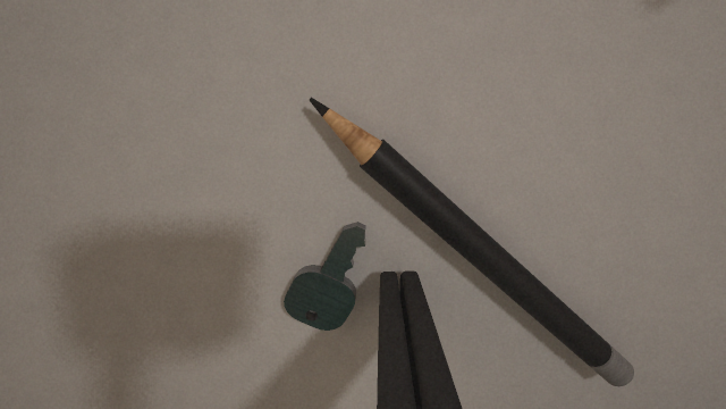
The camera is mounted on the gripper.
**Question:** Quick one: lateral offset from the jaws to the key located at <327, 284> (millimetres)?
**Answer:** 20 mm to the left

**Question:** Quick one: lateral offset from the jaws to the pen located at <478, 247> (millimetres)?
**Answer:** 19 mm to the right

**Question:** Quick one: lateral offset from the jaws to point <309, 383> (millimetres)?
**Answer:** 29 mm to the left

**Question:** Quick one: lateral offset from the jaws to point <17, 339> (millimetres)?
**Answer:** 133 mm to the left

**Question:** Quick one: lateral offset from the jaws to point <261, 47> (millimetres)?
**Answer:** 33 mm to the left

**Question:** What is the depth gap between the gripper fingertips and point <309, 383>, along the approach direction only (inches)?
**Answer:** 0.2 in

